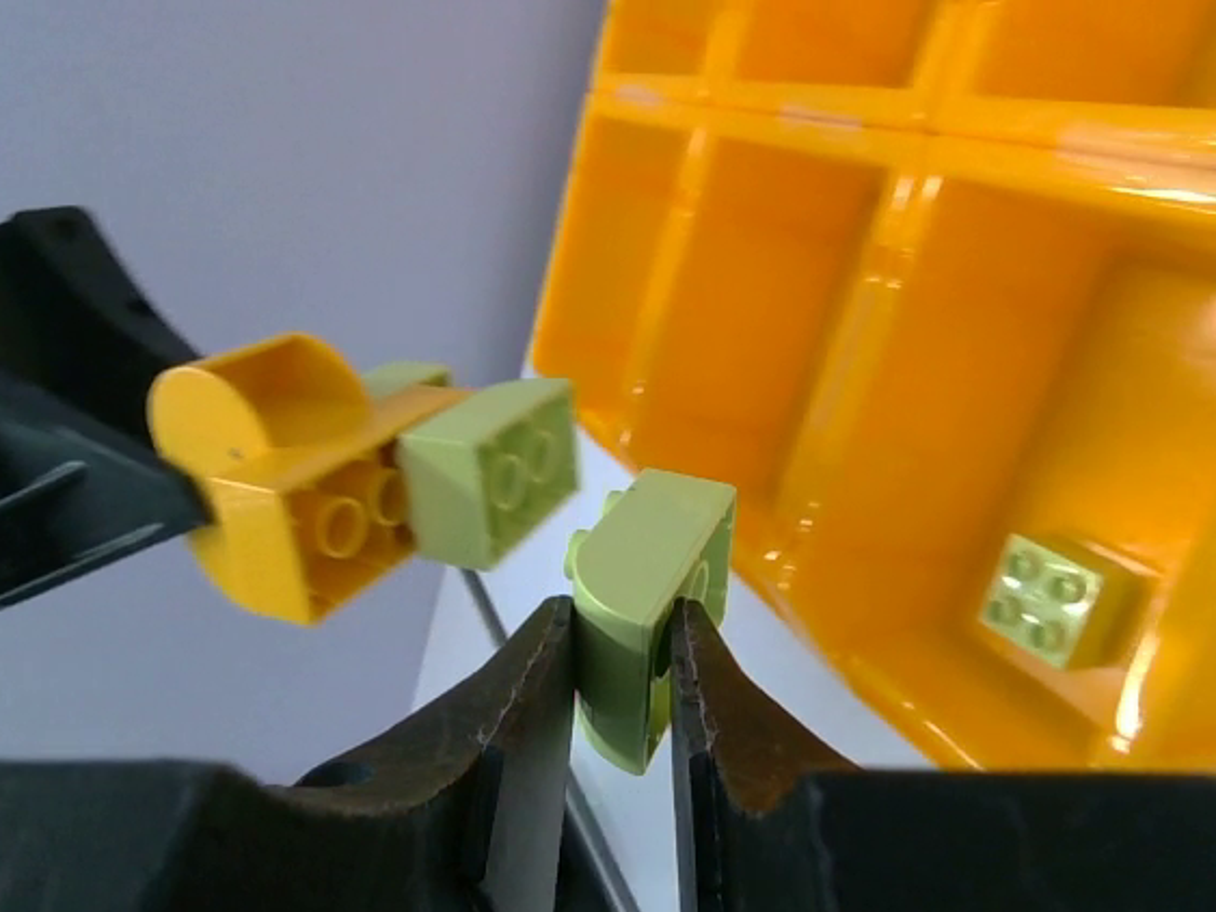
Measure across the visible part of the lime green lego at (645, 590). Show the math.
True size ≈ 5.8 cm
Edge pixels: (629, 770), (656, 473)
Size in the image = √((656 - 629)² + (770 - 473)²) = 298 px
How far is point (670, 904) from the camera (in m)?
0.46
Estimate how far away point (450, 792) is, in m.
0.07
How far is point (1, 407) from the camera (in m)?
0.20
